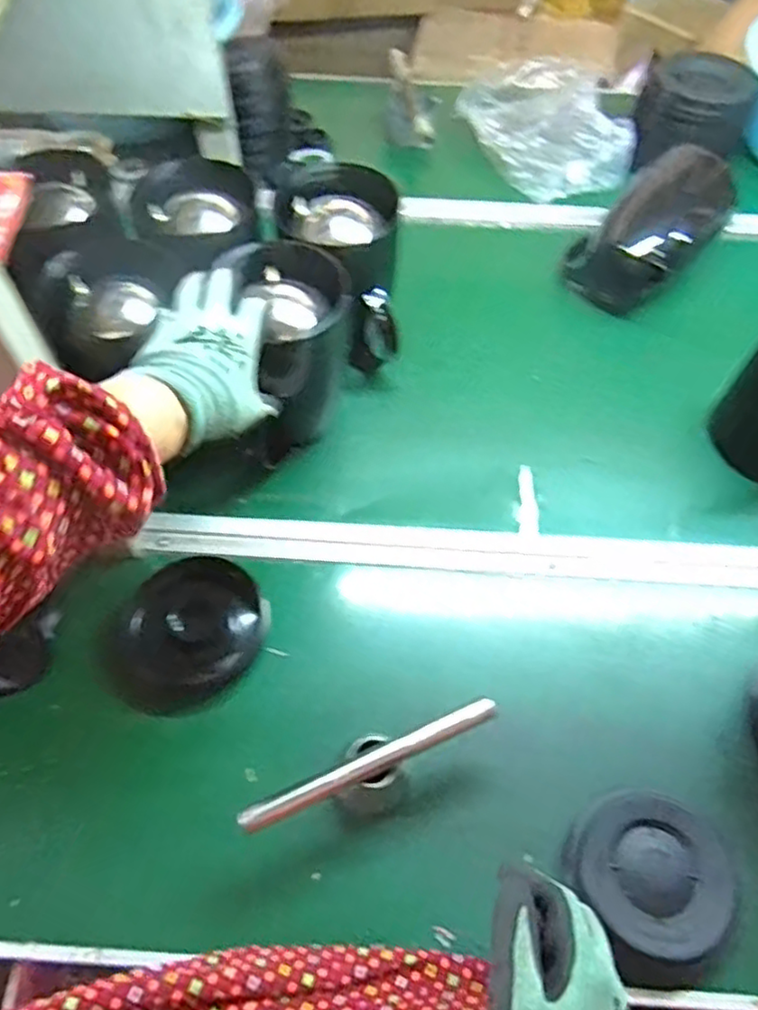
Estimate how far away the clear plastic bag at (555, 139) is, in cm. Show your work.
Edges: (504, 67), (599, 193)
Physical span ~ 23.9 cm
Span in pixels = sqrt((599 - 504)**2 + (193 - 67)**2) = 158 px
Focal length ~ 680 px
Distance from the camera = focal length * physical span / span in pixels = 680 * 23.9 / 158 = 102.9 cm
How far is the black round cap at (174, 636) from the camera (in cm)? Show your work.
Edges: (249, 574), (123, 701)
Physical span ~ 16.0 cm
Span in pixels = sqrt((249 - 123)**2 + (701 - 574)**2) = 179 px
Distance from the camera = focal length * physical span / span in pixels = 680 * 16.0 / 179 = 60.8 cm
